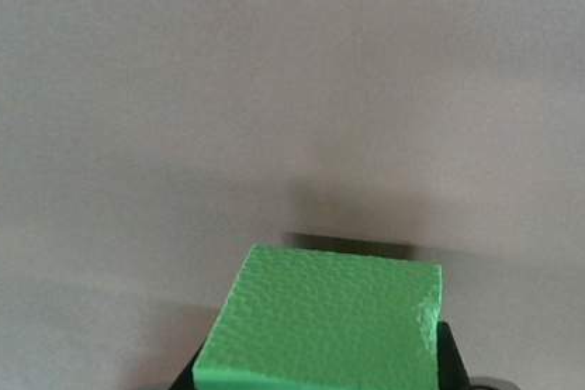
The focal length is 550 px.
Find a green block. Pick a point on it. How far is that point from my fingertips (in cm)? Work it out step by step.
Where the fingertips would meet: at (330, 347), depth ≈ 16.4 cm
Green block: at (317, 363), depth ≈ 12.4 cm
Forward = object depth − fingertip depth = 12.4 − 16.4 = -4.0 cm
Right of the fingertips ≈ 0.0 cm
Down from the fingertips ≈ -1.0 cm
Distance = √(forward² + right² + down²) = √((-4.0)² + 0.0² + (-1.0)²) = 4.1 cm
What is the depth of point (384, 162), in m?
0.17
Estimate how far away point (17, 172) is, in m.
0.19
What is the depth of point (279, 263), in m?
0.16
